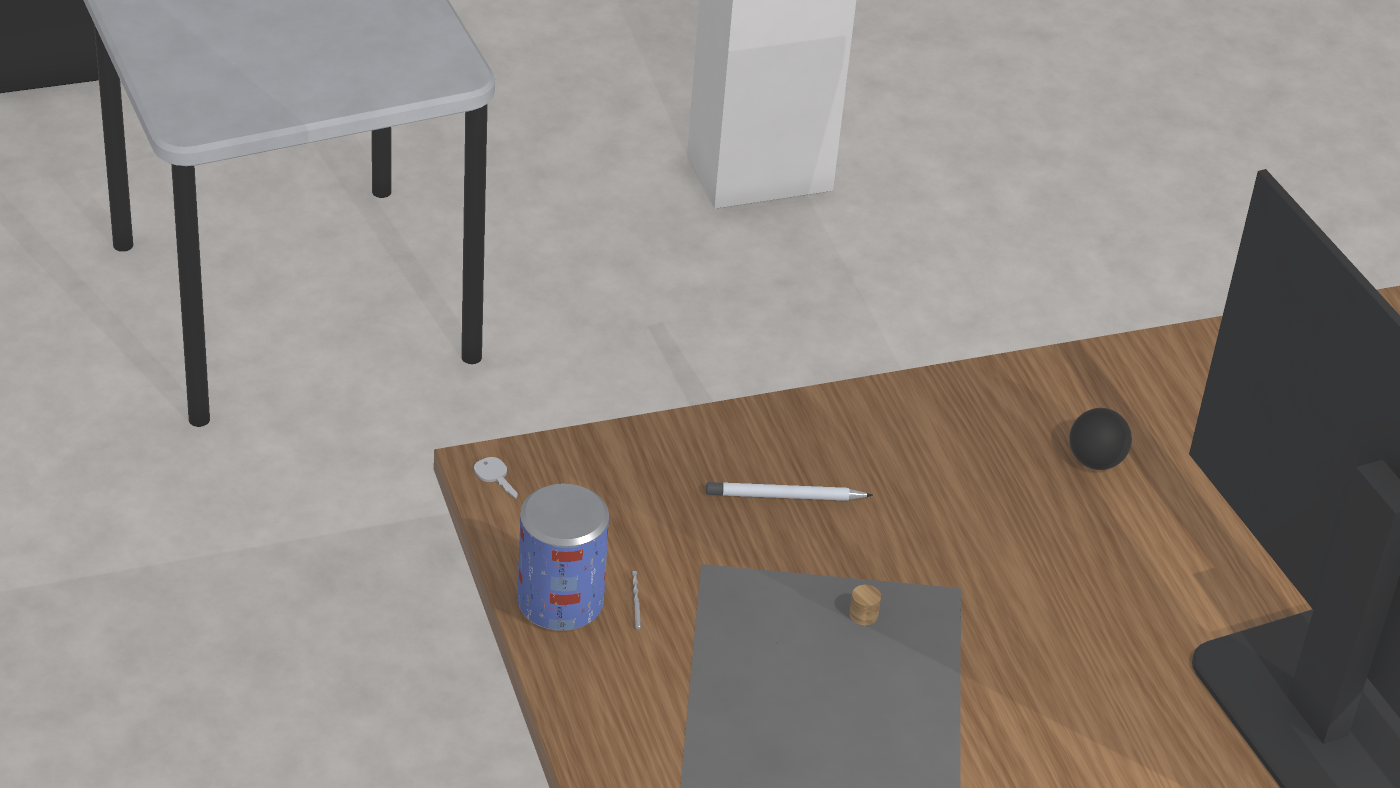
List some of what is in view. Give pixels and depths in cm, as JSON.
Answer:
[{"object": "marker", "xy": [783, 491], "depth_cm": 265.3}, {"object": "key", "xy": [494, 473], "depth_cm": 265.5}]

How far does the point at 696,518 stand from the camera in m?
2.634

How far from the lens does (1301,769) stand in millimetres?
2448

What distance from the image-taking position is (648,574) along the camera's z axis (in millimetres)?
2579

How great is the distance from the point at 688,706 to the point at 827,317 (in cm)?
172.0

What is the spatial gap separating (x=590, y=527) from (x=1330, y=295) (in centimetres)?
63.0

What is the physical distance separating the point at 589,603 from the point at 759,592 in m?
0.158

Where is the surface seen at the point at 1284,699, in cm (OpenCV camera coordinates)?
(49.4, 25.8, 250.5)

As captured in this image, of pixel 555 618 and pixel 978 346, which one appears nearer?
pixel 555 618

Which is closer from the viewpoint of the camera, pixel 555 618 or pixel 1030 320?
pixel 555 618

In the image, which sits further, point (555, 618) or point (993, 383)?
point (993, 383)

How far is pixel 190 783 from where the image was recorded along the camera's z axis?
344.5 cm

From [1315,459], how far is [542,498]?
63.9 cm

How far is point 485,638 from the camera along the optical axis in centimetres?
364.5

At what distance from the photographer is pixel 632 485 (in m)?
2.660

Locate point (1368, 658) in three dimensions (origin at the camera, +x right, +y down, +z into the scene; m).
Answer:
(0.544, 0.215, 2.412)

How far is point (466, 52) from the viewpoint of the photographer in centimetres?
376.6

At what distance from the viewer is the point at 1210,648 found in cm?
254.4
